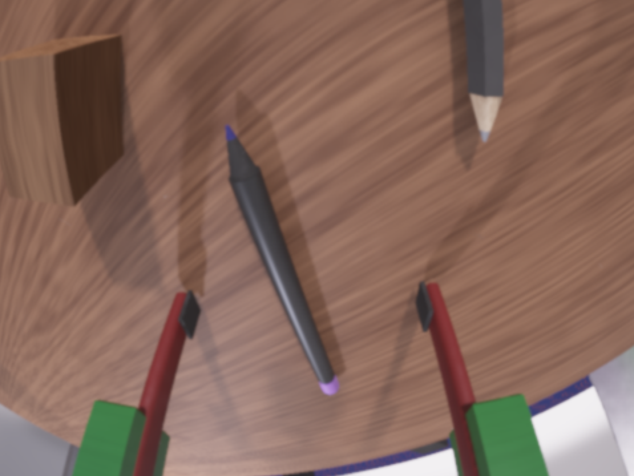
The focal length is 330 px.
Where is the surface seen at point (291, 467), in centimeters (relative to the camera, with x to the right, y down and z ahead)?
(-3.2, 27.7, 33.0)

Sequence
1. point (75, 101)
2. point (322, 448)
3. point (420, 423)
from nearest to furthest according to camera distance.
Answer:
point (75, 101) < point (420, 423) < point (322, 448)

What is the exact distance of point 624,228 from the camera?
0.106 metres

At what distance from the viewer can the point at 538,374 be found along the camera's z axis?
0.193 metres

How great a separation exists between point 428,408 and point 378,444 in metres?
0.095

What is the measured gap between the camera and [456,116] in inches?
3.19

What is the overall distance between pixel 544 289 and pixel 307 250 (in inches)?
4.51

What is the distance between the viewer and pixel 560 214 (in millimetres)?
102

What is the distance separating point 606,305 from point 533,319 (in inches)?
2.51

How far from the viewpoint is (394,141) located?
0.283ft

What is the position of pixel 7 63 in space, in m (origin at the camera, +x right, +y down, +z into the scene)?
(-0.066, -0.037, 0.040)

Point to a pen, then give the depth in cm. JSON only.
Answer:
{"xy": [277, 257], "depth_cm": 10.0}

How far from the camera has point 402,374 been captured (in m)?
0.170

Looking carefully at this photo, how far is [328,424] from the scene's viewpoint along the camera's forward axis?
22.2 cm

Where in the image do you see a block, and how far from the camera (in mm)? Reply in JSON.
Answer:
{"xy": [56, 116], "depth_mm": 50}

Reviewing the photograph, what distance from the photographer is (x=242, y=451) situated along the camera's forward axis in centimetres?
28.0

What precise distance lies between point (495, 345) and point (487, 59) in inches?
5.96

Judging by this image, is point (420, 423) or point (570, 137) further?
point (420, 423)

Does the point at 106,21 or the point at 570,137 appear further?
the point at 570,137
